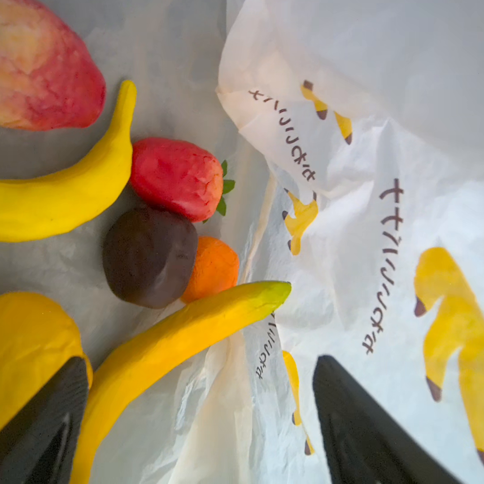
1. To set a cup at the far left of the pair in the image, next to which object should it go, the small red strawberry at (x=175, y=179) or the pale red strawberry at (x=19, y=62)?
The pale red strawberry
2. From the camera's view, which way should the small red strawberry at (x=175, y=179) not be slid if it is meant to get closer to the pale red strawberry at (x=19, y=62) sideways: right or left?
Right
